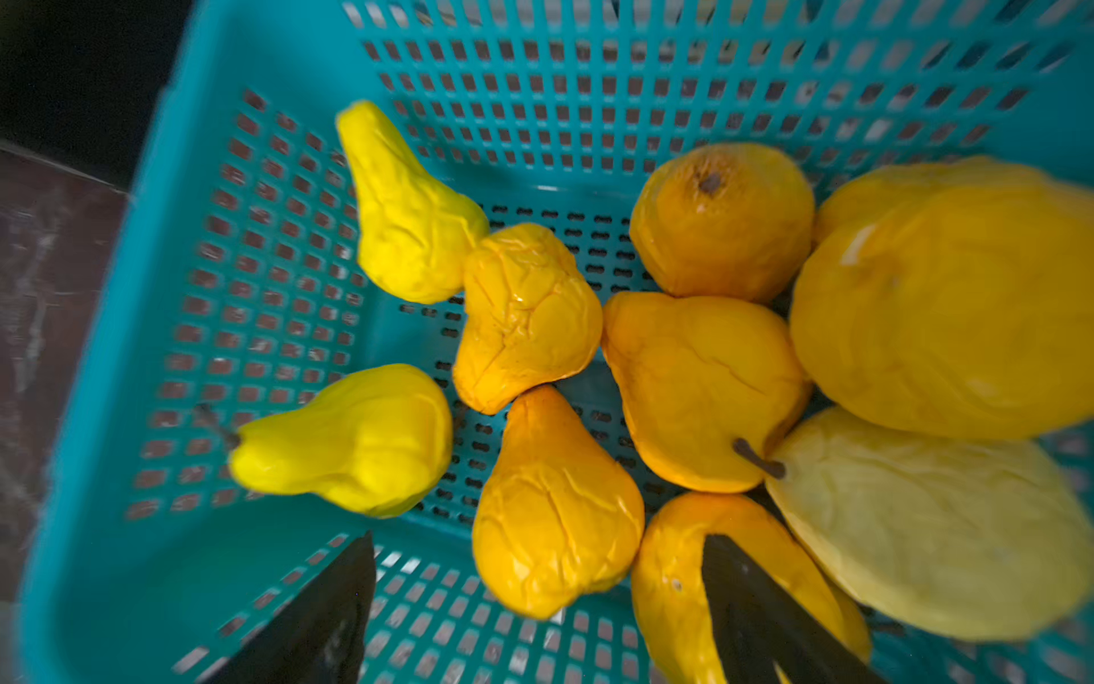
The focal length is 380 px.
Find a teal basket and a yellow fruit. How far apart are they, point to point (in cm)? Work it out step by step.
Teal basket: pixel (541, 101), depth ~ 17.3 cm
Yellow fruit: pixel (560, 521), depth ~ 13.6 cm
Gap across the image ~ 16.0 cm
Depth gap = 17.3 - 13.6 = 3.7 cm
Distance = sqrt(gap across the image**2 + depth gap**2) = sqrt(16.0**2 + 3.7**2) = 16.4 cm
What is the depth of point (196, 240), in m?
0.15
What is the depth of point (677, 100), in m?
0.16
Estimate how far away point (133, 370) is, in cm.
14.4
